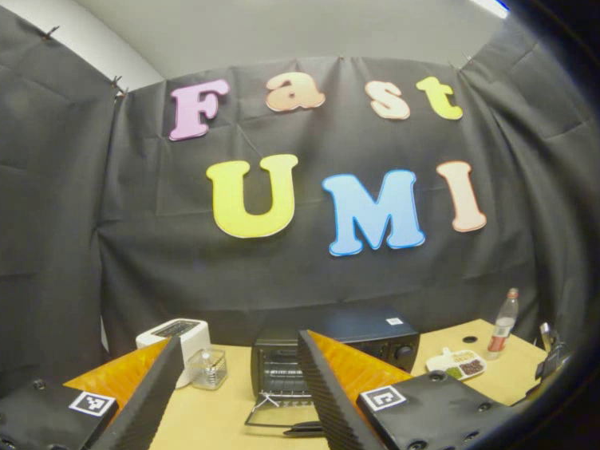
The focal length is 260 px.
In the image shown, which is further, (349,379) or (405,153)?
(405,153)

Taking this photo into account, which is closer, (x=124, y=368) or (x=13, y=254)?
(x=124, y=368)

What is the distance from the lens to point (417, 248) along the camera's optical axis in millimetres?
897

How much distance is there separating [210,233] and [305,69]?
3.325 feet

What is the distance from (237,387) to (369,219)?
0.749m

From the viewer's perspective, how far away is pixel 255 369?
470 millimetres

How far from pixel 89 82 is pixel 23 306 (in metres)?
1.274

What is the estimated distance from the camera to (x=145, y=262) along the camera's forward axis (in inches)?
33.90

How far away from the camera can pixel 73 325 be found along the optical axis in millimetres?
593

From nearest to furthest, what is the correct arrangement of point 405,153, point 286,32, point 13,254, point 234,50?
point 13,254 → point 405,153 → point 286,32 → point 234,50

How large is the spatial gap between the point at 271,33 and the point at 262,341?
256.0 cm

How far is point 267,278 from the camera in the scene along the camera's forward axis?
88.2cm

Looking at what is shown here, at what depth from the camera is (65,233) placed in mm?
656

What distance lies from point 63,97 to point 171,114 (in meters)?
0.572

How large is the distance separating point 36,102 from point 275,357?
52.68 inches

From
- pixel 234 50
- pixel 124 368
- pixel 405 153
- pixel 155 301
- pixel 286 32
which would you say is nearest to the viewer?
pixel 124 368

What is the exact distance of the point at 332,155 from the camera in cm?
97.0

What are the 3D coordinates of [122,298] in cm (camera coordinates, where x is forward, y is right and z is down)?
(82.2, -70.6, 35.9)

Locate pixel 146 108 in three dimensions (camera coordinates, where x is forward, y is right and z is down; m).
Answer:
(1.001, -0.740, -0.694)

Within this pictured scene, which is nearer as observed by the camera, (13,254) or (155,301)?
(13,254)

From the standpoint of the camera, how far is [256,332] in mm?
851

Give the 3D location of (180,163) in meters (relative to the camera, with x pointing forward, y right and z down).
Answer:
(0.951, -0.486, -0.299)

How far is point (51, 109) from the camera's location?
22.67 inches
